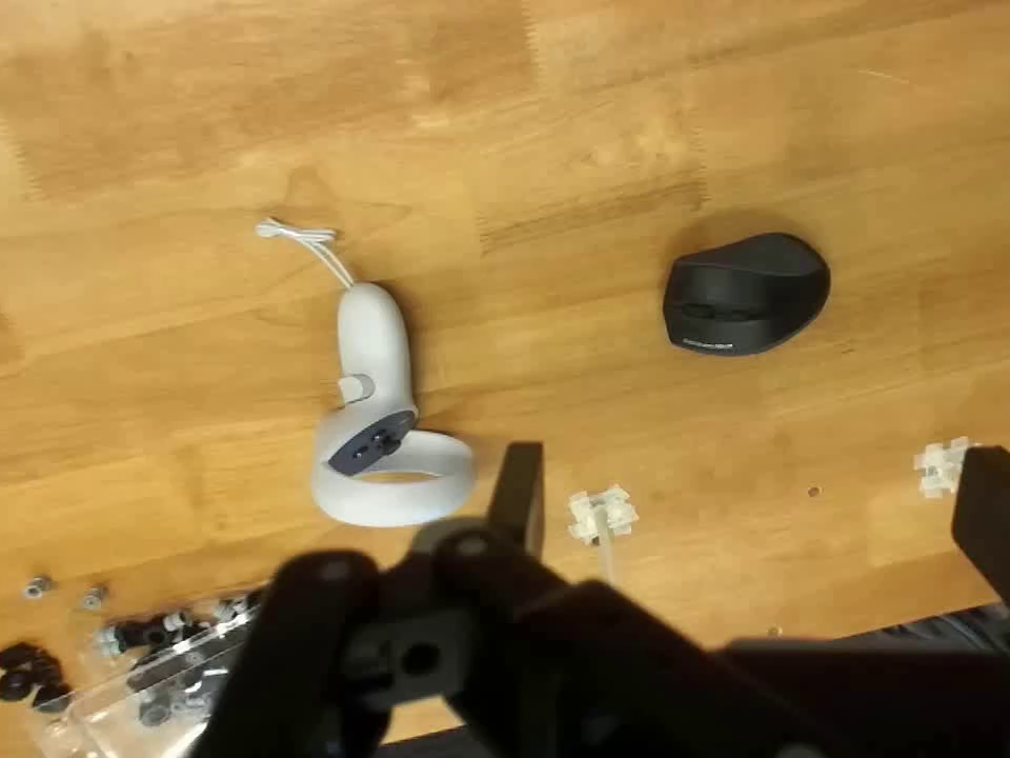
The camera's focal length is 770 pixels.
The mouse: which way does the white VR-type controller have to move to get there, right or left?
right
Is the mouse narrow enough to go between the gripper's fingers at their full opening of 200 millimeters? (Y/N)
Y
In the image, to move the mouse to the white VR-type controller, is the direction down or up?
down
